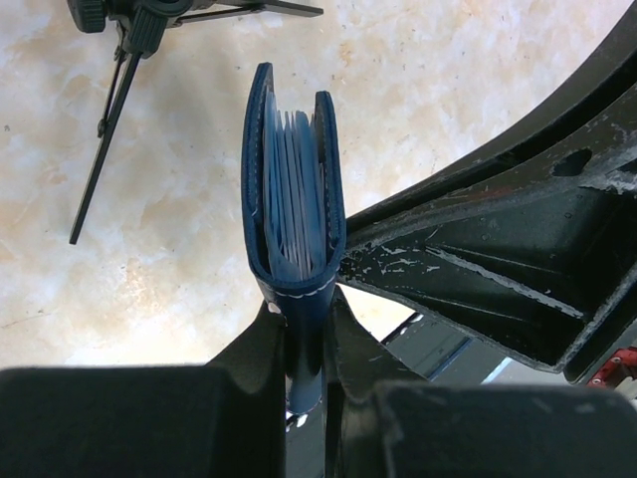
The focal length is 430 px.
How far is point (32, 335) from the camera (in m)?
0.214
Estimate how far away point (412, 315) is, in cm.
35.8
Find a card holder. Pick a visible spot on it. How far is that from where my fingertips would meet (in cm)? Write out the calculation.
Where the fingertips would meet: at (309, 295), depth ~ 14.9 cm
Card holder: at (295, 183), depth ~ 10.6 cm
Ahead = object depth - fingertip depth = 10.6 - 14.9 = -4.3 cm
Right of the fingertips ~ -0.4 cm
Down from the fingertips ~ -3.3 cm
Straight-line distance = sqrt(ahead**2 + right**2 + down**2) = sqrt((-4.3)**2 + (-0.4)**2 + (-3.3)**2) = 5.4 cm
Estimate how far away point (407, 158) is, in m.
0.320
